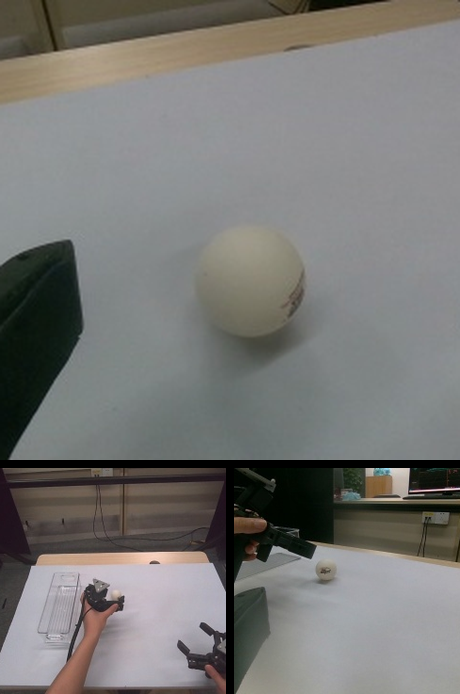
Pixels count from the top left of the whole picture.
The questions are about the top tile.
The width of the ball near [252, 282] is 36 mm.
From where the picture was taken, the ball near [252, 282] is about 134 mm away.
